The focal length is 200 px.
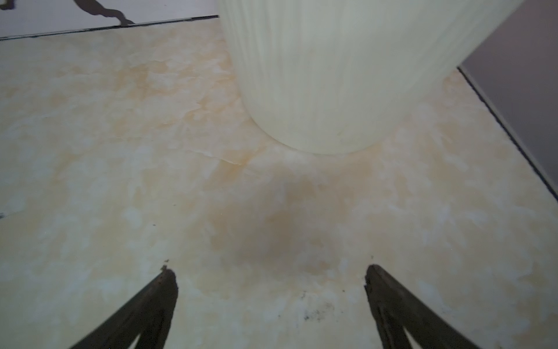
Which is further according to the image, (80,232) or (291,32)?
(80,232)

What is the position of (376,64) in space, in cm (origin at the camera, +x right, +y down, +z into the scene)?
(5.8, -5.2, 10.8)

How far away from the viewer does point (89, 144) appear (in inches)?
9.22

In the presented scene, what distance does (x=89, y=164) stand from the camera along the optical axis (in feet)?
0.732

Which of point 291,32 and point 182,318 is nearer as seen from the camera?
point 291,32

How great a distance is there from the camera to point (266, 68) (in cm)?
13.7

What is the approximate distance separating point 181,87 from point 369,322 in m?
0.320

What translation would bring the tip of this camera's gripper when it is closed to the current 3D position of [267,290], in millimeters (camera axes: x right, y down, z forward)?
(-2, 51, 75)

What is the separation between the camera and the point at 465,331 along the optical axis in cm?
15.5

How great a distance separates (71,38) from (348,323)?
0.532 metres

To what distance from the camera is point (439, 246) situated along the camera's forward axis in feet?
0.592

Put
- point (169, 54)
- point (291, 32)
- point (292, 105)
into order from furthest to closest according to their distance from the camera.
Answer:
1. point (169, 54)
2. point (292, 105)
3. point (291, 32)

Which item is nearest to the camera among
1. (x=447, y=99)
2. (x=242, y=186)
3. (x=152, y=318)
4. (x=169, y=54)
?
(x=152, y=318)

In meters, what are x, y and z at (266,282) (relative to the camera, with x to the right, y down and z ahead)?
(-0.004, 0.096, 0.172)

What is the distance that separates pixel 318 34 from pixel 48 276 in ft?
0.937

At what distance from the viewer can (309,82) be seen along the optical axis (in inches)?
5.09

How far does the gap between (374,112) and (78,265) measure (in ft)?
0.939

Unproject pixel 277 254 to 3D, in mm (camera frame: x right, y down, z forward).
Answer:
(6, 77, 181)

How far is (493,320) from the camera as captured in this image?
15.8cm

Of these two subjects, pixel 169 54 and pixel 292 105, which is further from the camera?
pixel 169 54

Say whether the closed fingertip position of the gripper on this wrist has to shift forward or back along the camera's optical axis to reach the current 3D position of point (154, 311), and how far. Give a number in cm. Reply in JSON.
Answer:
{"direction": "back", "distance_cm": 1.7}

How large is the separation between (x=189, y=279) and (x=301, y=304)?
0.099 m

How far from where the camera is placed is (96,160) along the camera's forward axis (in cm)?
22.5

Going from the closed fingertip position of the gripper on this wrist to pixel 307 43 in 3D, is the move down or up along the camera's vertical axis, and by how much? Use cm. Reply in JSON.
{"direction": "up", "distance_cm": 11.3}

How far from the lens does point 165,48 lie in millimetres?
307

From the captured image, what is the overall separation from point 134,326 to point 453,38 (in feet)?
0.596

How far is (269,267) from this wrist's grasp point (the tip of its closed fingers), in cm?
8.9
